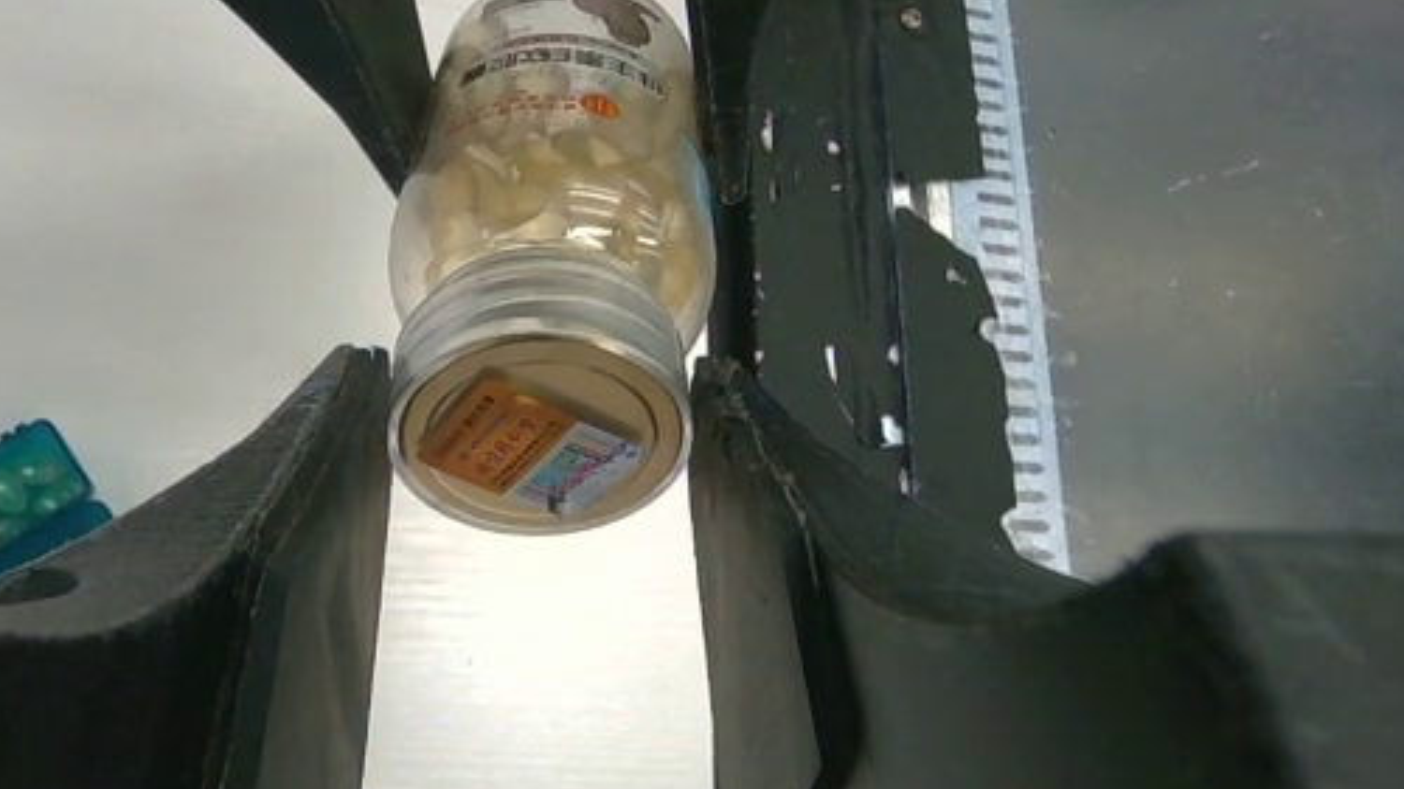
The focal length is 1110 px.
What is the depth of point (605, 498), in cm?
14.7
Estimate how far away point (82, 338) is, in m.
0.348
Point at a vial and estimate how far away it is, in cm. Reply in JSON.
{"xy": [551, 254], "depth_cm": 14.5}
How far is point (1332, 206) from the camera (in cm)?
50.5
